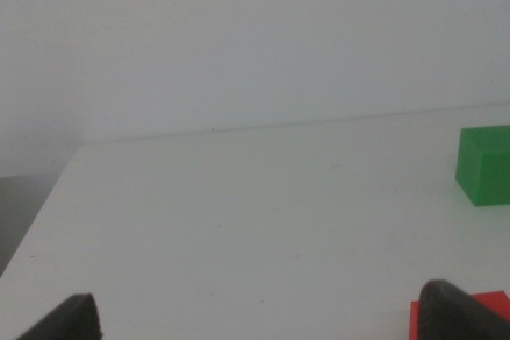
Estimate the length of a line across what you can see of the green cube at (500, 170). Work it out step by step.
Real size ≈ 7.1 cm
Endpoints: (500, 126), (500, 204)
Apparent size = 204 − 126 = 78 px
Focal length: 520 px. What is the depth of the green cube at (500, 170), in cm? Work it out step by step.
Distance = focal length × real size / apparent size = 520 × 7.1 / 78 = 47.3 cm
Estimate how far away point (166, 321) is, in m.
0.363
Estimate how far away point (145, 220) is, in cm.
48.4
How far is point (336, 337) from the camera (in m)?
0.337
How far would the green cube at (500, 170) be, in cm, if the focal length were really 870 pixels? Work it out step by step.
Distance = focal length × real size / apparent size = 870 × 7.1 / 78 = 79.2 cm
